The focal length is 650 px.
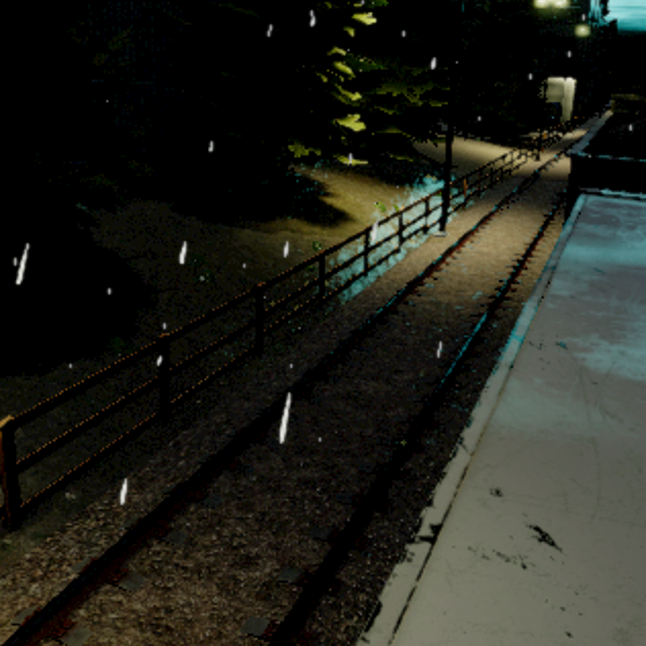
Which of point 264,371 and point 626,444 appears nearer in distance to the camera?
point 626,444

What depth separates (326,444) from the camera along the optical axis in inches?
378

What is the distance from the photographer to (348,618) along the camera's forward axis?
6794 mm

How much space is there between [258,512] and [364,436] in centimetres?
210

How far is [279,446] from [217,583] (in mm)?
2496

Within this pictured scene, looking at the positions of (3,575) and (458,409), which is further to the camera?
(458,409)

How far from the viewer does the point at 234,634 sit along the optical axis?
22.0ft

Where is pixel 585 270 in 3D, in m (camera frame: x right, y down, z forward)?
(1.58, -0.31, 3.74)

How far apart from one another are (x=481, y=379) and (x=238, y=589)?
19.1ft

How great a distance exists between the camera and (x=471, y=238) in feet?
67.2

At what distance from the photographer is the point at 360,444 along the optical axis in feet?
31.5

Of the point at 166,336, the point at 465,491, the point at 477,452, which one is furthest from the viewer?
the point at 166,336

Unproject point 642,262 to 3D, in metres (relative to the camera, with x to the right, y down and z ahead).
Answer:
(2.05, -0.38, 3.93)

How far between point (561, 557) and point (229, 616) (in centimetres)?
592

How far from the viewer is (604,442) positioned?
2042mm

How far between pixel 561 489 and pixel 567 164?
40411mm

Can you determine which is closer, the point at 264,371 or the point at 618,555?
the point at 618,555

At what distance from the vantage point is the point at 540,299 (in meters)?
3.24

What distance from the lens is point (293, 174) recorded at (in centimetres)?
2428

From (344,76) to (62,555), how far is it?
618 inches

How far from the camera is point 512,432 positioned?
6.90ft

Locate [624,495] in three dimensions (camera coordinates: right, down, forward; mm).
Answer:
(844, 475, 1800)

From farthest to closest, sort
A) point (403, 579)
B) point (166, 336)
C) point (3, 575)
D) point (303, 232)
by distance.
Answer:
point (303, 232) > point (166, 336) > point (3, 575) > point (403, 579)
